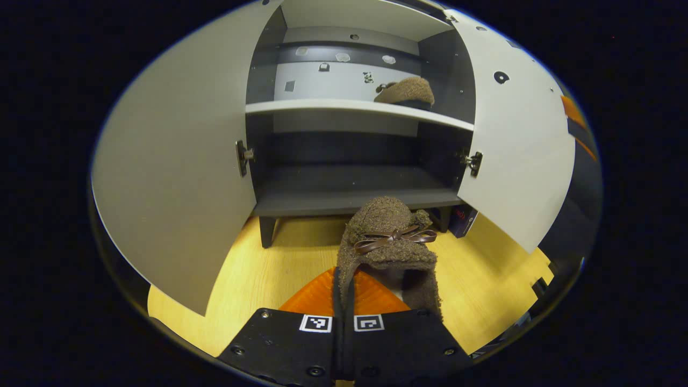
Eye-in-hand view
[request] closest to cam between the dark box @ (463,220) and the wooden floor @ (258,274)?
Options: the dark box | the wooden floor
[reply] the wooden floor
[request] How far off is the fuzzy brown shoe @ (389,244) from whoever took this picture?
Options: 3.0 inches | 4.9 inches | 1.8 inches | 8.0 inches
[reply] 4.9 inches
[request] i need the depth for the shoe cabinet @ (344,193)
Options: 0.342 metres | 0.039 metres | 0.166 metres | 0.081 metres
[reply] 0.342 metres
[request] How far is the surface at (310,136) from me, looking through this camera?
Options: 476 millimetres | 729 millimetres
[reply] 476 millimetres
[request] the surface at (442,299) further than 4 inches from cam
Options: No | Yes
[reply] Yes
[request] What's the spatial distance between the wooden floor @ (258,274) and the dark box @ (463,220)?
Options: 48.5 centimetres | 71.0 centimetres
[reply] 48.5 centimetres
